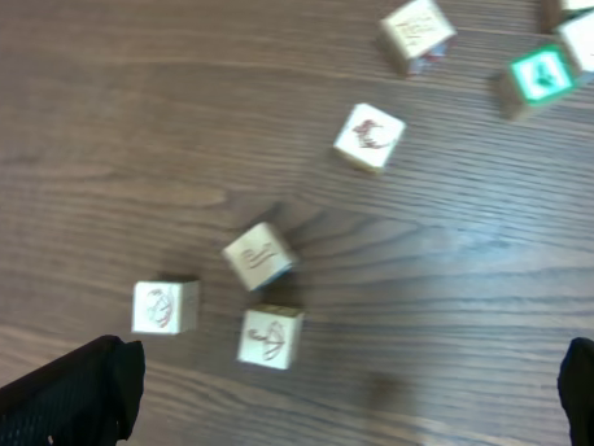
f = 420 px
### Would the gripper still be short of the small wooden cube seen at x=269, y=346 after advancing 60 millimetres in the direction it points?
yes

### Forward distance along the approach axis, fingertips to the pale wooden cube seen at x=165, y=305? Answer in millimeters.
The remaining forward travel before the fingers are even with the pale wooden cube seen at x=165, y=305 is 132 millimetres.

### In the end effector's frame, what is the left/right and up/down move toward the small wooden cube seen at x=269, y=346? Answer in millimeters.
To center the small wooden cube seen at x=269, y=346 on the tool axis, the gripper moves 38 millimetres to the left and 105 millimetres down.

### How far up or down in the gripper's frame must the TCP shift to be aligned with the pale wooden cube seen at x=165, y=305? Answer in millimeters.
The TCP, moving up or down in the tool frame to center on the pale wooden cube seen at x=165, y=305, needs to go 89 millimetres down.

